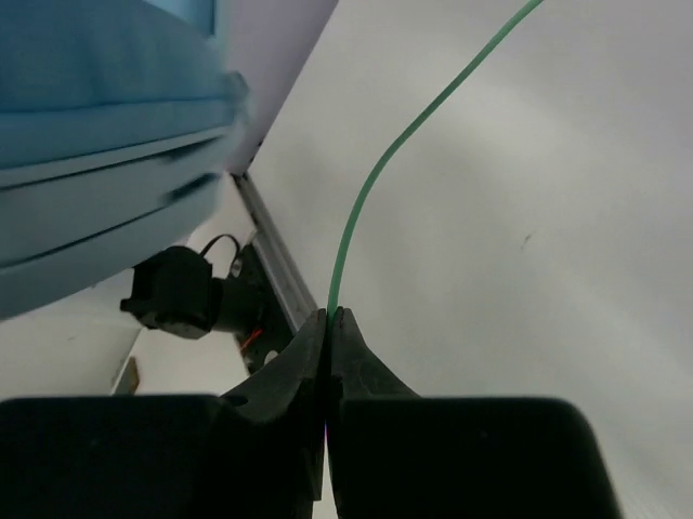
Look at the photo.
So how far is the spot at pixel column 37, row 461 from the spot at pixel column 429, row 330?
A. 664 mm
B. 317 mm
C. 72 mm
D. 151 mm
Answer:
B
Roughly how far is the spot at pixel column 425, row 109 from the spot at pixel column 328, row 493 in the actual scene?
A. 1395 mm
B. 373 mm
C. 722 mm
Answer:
B
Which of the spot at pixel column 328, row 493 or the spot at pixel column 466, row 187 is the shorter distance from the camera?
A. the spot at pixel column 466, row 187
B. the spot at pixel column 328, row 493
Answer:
B
